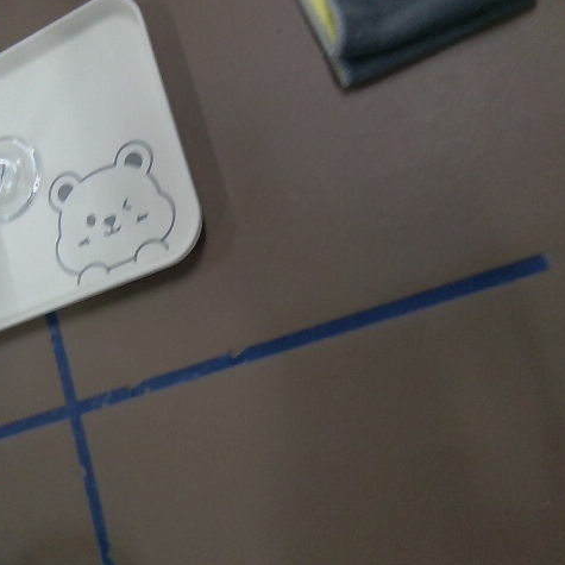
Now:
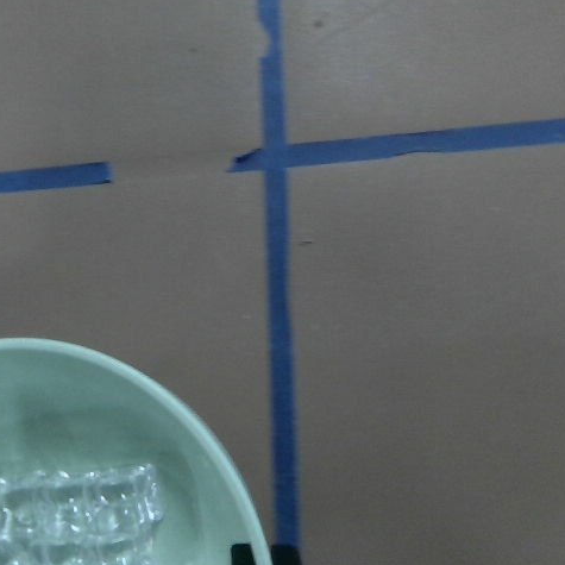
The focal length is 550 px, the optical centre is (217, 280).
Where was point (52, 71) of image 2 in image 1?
[466, 196]
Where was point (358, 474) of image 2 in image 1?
out of view
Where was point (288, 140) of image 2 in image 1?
out of view
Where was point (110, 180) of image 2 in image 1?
[548, 266]
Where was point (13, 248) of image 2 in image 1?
[483, 336]
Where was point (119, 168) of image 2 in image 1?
[553, 255]
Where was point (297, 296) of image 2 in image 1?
out of view
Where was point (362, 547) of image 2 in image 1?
out of view
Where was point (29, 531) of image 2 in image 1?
out of view
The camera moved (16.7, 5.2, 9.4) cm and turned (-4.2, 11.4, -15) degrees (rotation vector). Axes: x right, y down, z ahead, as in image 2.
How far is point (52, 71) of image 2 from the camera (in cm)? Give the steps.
Same point in image 1: (466, 196)
Lens distortion: small
Without the rotation = (466, 196) rotated by (4.2, -11.4, 15) degrees = (363, 212)
Disparity in x = 363 - 52 = 311 px
Pixels from centre = 363 - 217 = 146 px
Depth = (focal length * move right - pixels from centre * move ahead) / disparity = (550 * 16.7 - 146 * 9.4) / 311 = (9185 - 1372.4) / 311 = 7812.6 / 311 = 25.1 cm
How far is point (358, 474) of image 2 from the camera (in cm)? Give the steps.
Same point in image 1: out of view, so can't triangulate
Estimated depth: about 21.6 cm
